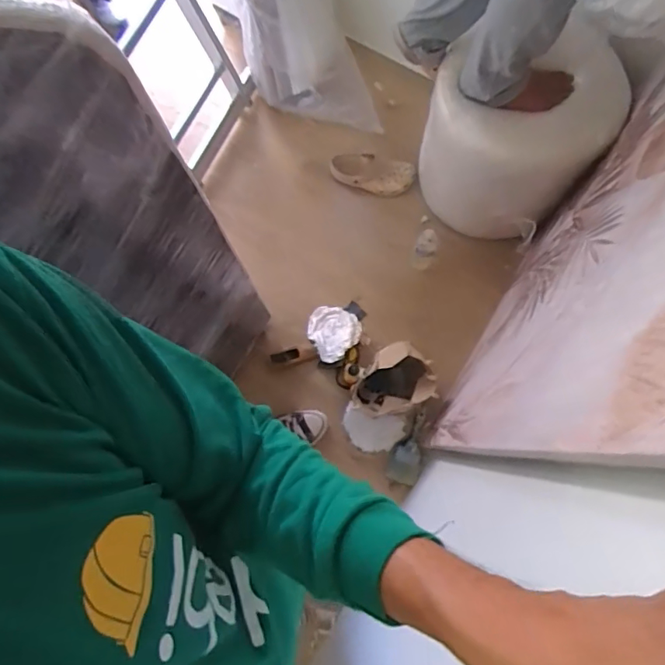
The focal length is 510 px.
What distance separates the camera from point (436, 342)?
1.507m

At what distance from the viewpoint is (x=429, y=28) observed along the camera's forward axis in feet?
3.771

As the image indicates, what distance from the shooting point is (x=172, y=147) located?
0.660m

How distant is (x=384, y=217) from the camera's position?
1.589 metres

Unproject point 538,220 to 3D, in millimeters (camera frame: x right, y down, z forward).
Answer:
(552, -300, 1361)

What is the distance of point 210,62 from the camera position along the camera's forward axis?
4.976 ft

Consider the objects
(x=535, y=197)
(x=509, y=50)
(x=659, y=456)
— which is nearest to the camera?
(x=659, y=456)

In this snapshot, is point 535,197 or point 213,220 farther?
point 535,197

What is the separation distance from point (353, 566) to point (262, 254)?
1.376 meters

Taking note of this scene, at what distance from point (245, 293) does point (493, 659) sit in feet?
3.519

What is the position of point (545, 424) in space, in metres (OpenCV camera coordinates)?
(0.259, 0.112, 0.618)

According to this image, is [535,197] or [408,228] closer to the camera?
[535,197]

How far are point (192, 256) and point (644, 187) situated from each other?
0.714 meters

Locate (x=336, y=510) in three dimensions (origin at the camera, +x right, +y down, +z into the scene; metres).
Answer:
(0.003, 0.113, 0.323)

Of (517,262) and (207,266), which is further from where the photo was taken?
(517,262)

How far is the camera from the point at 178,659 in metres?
0.288

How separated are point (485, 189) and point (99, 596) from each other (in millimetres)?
1301

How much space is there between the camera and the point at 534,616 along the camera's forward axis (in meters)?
0.238

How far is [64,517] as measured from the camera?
22.3 centimetres

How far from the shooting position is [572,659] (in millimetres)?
214

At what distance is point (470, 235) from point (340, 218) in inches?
15.89

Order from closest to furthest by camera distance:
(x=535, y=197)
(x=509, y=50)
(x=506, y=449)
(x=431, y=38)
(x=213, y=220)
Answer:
(x=506, y=449) → (x=213, y=220) → (x=509, y=50) → (x=431, y=38) → (x=535, y=197)

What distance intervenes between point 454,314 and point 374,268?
28.0cm
